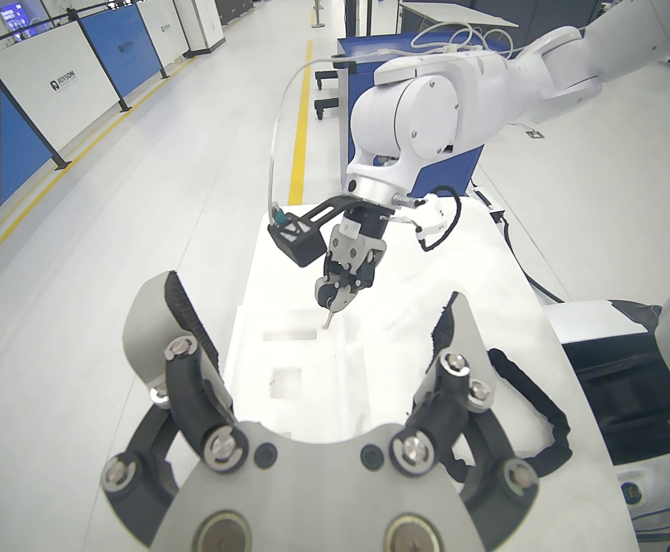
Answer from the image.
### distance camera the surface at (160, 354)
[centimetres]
Looks like 8.6 centimetres.

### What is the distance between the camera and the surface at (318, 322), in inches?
Roughly 18.1 inches.

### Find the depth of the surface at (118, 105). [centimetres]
The surface at (118, 105) sits about 311.3 centimetres away.

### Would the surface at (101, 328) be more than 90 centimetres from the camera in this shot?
Yes.

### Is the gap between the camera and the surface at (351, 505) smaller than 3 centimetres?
No.

